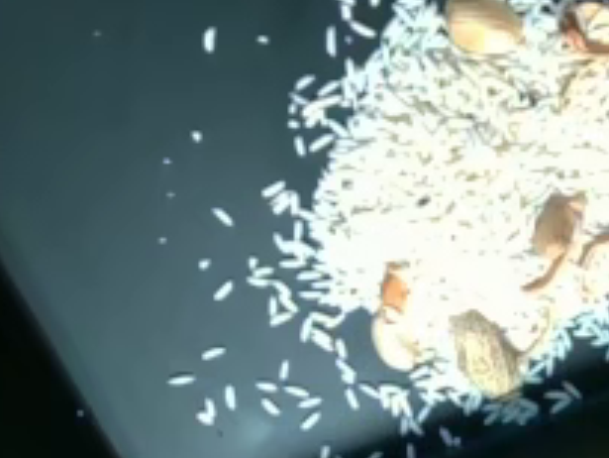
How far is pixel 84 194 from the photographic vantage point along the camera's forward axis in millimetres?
263

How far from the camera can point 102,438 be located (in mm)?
284

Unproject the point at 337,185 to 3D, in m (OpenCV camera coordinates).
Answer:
(0.009, -0.011, 0.251)

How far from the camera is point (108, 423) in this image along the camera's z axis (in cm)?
28.4

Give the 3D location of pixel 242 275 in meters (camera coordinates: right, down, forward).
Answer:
(-0.016, 0.013, 0.263)

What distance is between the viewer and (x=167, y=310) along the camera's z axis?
0.885ft

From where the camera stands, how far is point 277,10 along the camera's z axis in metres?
0.241

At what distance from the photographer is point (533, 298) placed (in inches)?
9.74

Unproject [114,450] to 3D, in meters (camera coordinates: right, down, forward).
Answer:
(-0.054, 0.065, 0.286)

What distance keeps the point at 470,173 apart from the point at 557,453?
80 millimetres

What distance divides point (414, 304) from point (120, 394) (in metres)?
0.089

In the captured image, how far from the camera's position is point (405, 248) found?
251 millimetres

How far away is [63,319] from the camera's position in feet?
0.903

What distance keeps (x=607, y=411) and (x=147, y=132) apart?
144mm

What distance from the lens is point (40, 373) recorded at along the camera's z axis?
10.81 inches

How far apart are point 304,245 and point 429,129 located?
1.79 inches

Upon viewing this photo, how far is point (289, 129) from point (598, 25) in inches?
3.17

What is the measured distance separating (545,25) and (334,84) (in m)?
0.054
